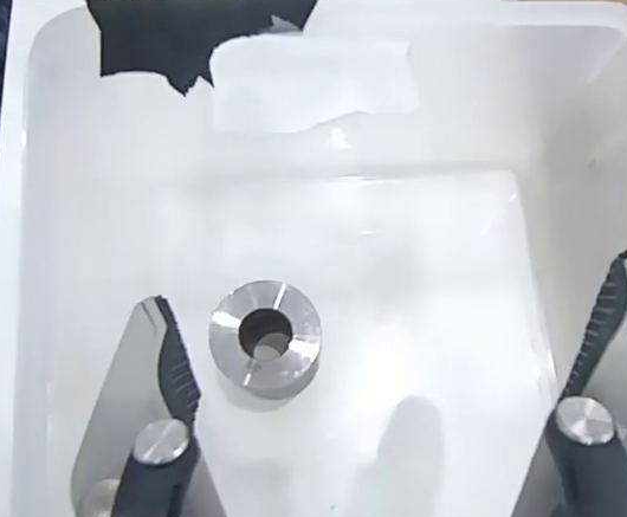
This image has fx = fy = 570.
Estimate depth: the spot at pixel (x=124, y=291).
25.2 centimeters
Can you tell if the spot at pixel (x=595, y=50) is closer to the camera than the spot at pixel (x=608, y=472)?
No
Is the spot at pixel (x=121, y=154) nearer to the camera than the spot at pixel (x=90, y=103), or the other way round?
The spot at pixel (x=90, y=103)
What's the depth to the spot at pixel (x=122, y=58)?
18.9 centimeters
